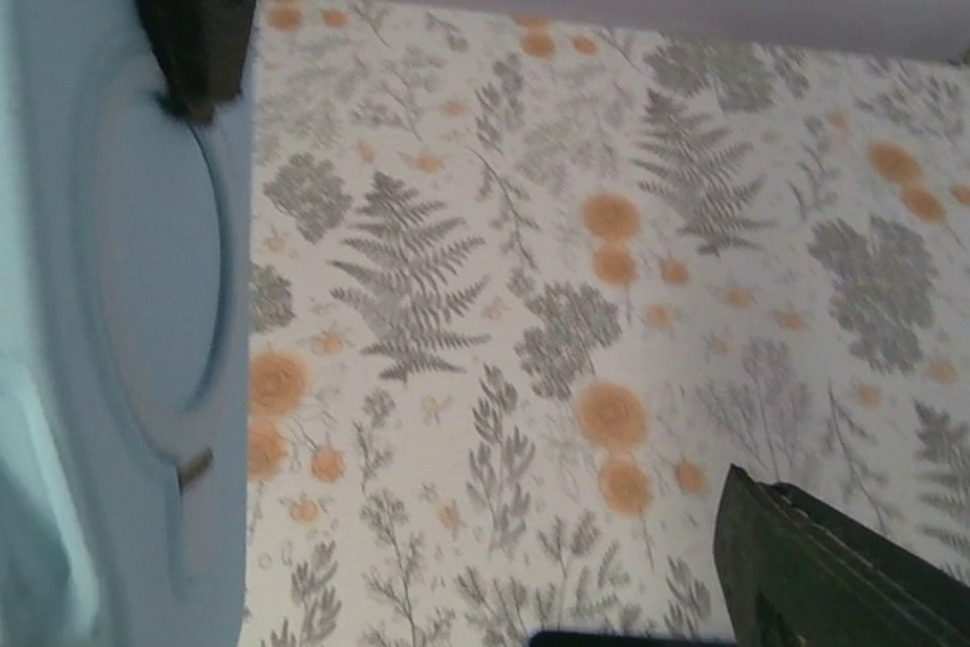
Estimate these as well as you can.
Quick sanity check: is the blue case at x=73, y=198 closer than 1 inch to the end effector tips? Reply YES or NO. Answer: NO.
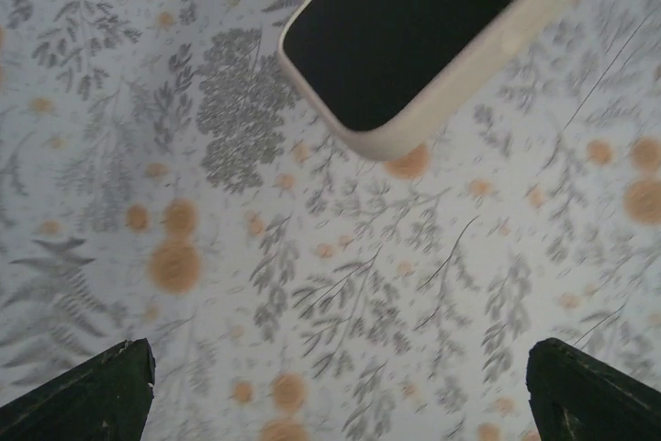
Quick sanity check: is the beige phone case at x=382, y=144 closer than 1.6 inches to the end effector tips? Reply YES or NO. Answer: NO.
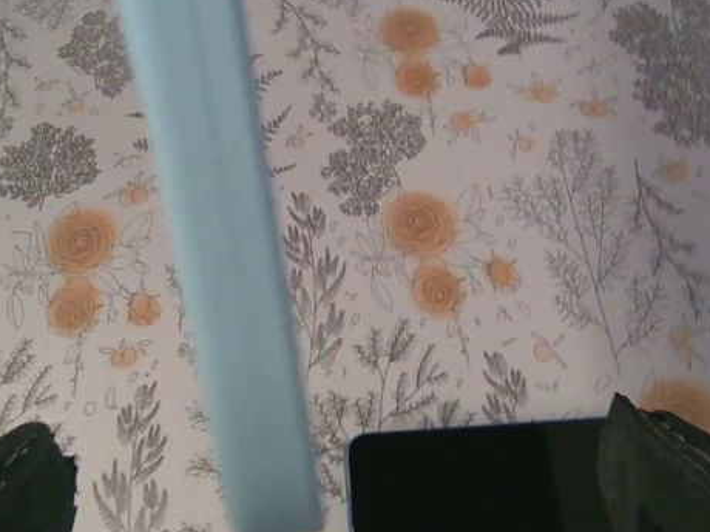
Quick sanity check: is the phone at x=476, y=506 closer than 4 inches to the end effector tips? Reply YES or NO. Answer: NO.
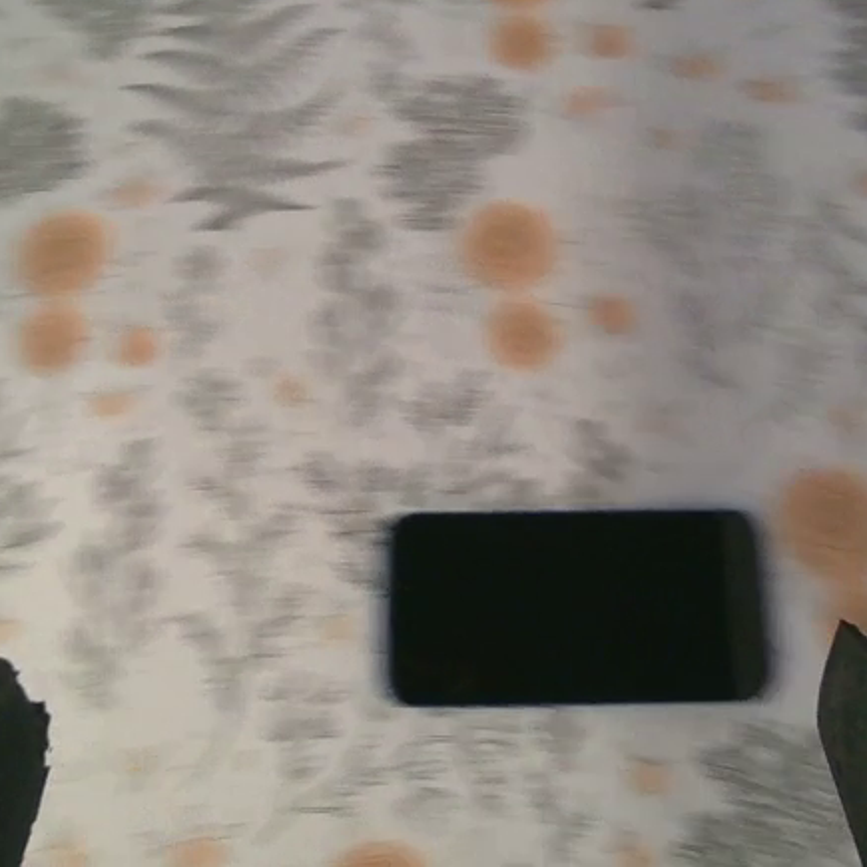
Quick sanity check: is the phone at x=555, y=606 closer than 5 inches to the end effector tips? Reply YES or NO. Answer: NO.
